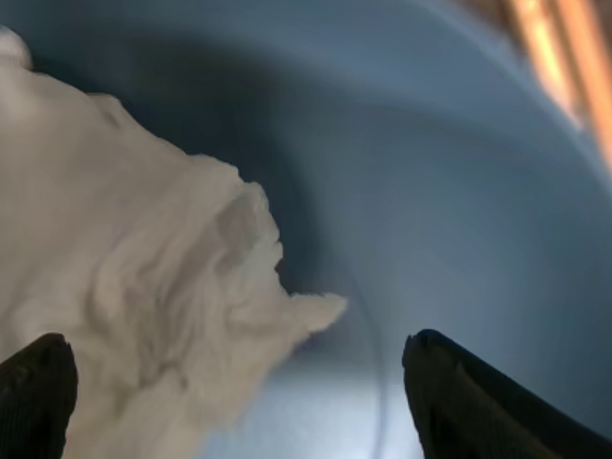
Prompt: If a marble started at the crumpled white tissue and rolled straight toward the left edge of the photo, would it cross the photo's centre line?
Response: no

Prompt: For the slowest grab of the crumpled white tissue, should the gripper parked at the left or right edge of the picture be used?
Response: right

